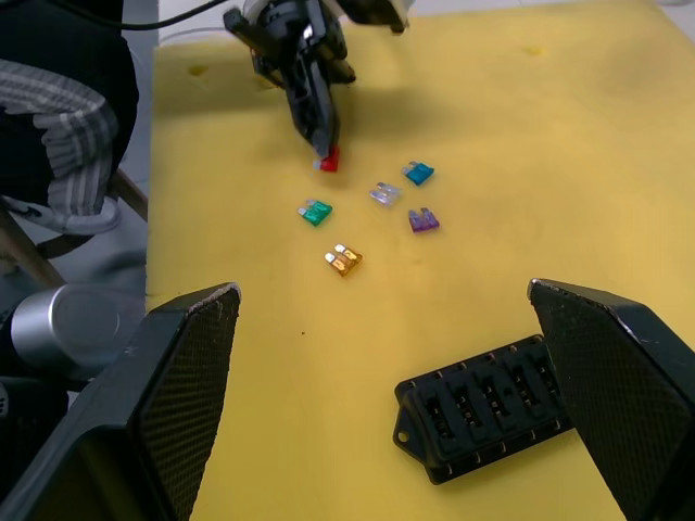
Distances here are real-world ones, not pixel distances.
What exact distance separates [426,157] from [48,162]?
60.1 cm

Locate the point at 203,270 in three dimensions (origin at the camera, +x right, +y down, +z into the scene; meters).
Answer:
(-0.091, 0.010, 0.269)

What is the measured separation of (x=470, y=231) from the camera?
0.295m

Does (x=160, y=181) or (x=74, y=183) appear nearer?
(x=160, y=181)

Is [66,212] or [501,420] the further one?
[66,212]

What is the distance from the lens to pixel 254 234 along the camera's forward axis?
28.4 cm

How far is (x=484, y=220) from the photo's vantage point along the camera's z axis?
0.301 metres

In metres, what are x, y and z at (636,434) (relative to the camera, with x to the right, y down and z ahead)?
(0.046, 0.029, 0.067)

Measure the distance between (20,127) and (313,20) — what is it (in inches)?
20.16

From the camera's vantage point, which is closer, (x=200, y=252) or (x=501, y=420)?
(x=501, y=420)

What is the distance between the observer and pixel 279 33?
295 millimetres

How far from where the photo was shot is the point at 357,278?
270 mm

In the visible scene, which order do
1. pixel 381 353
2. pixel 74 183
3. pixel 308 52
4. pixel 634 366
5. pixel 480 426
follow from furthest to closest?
pixel 74 183, pixel 308 52, pixel 381 353, pixel 480 426, pixel 634 366

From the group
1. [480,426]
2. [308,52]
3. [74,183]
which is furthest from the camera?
[74,183]

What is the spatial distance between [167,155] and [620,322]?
319mm

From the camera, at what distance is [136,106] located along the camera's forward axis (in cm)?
66.2

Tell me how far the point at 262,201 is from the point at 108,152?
519 millimetres

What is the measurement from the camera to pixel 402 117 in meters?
0.350

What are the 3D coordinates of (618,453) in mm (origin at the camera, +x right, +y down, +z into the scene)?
(46, 34, 72)

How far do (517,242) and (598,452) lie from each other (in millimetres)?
230

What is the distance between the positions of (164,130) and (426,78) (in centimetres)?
22.5

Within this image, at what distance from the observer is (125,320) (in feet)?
1.401

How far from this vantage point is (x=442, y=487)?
209mm
